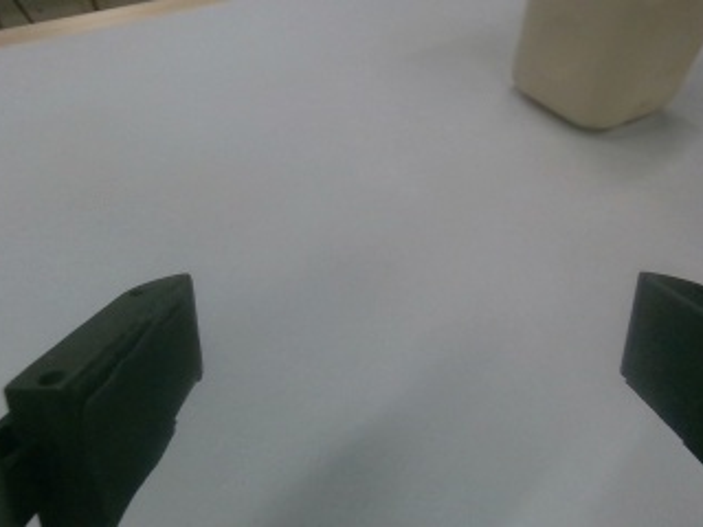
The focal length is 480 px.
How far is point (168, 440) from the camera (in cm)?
8.0
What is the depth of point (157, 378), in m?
0.076
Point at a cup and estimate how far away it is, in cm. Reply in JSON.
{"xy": [611, 55], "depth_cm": 24.2}
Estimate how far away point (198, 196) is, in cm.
23.1
